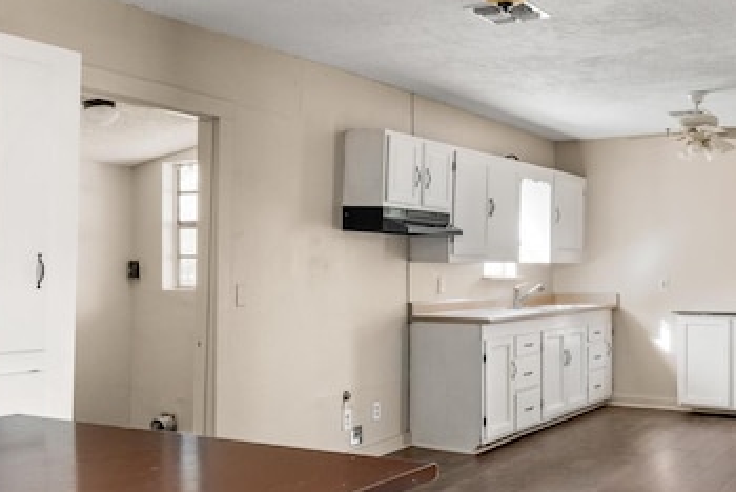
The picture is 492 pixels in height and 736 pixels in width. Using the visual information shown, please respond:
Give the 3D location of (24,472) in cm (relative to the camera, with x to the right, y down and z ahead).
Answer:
(-79, 52, 212)

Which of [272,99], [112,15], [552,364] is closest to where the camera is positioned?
[112,15]

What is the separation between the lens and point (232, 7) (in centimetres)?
424

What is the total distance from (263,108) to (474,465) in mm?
2489

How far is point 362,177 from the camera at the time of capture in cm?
538

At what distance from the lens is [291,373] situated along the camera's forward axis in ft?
16.6

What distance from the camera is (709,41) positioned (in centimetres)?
447

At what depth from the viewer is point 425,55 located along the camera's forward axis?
5013mm

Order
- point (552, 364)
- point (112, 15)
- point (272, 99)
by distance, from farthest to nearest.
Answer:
point (552, 364) > point (272, 99) > point (112, 15)

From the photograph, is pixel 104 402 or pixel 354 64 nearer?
pixel 354 64

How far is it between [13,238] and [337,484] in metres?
1.83

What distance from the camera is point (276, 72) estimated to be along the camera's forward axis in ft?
16.5

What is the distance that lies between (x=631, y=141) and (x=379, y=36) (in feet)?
12.5

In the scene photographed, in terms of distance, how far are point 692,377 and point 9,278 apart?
18.1ft

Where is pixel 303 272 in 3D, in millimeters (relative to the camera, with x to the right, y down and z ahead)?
(-364, 156, 5185)

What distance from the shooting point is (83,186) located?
22.3ft

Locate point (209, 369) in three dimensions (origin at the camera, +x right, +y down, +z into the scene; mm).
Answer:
(-803, 635, 4607)

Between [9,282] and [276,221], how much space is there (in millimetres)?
1994

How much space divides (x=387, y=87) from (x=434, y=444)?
242 cm

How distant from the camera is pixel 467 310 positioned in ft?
21.8

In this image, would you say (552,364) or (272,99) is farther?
(552,364)

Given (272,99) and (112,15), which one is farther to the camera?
(272,99)

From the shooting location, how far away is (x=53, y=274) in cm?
328
